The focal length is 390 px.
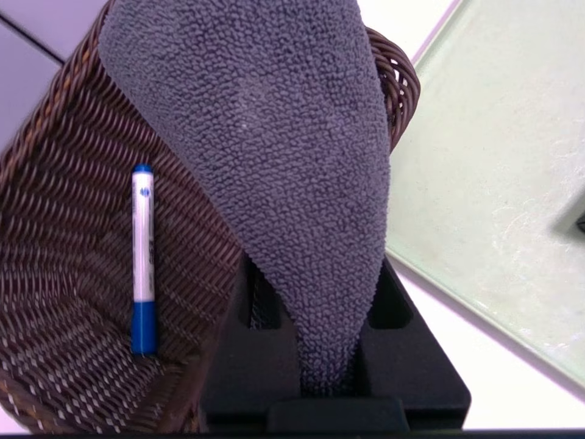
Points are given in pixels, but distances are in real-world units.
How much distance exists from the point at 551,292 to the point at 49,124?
35.9cm

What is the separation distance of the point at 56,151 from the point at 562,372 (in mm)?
375

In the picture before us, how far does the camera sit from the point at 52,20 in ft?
0.722

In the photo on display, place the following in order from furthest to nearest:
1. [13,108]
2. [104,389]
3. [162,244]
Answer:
[162,244]
[104,389]
[13,108]

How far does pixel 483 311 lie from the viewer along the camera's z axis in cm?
28.9

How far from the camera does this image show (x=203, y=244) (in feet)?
1.036

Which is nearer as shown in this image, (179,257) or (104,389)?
(104,389)

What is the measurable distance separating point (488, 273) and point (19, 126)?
33.6cm

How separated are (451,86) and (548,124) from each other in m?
0.076

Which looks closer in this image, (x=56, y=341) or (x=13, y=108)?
(x=13, y=108)

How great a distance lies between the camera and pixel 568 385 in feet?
0.907

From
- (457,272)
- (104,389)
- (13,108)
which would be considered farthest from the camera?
(457,272)

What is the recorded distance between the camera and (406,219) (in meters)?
0.308

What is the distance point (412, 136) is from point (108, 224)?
26.0 cm

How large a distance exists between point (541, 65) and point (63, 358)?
414 mm

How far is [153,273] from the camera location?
0.304 metres

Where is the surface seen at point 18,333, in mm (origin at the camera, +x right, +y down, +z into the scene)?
(-188, 78, 260)

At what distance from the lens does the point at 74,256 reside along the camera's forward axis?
0.314 metres

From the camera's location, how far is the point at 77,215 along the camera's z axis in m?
0.297

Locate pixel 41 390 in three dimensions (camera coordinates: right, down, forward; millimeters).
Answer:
(-157, 106, 235)

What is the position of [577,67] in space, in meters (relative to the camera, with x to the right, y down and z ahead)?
(0.216, -0.115, 0.304)

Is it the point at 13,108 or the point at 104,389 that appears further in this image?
the point at 104,389

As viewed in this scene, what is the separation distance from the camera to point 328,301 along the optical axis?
0.082 meters
